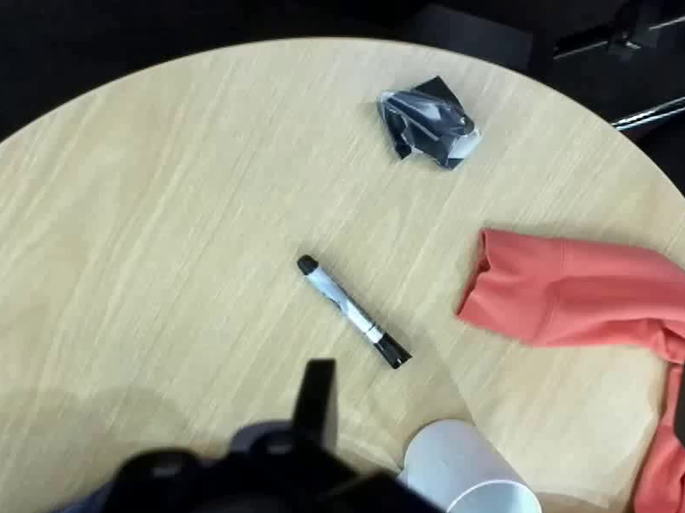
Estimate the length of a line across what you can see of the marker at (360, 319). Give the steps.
Actual size ≈ 13.2 cm
Edge pixels: (299, 259), (403, 362)
Size in the image = √((403 − 299)² + (362 − 259)²) = 146 px
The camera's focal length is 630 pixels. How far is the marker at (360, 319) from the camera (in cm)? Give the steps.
Depth = focal length × actual size / size in the image = 630 × 13.2 / 146 = 57.0 cm
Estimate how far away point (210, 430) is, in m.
0.553
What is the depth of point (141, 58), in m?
1.128
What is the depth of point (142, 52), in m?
1.126
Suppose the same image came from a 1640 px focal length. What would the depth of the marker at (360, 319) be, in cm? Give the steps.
Depth = focal length × actual size / size in the image = 1640 × 13.2 / 146 = 148.3 cm
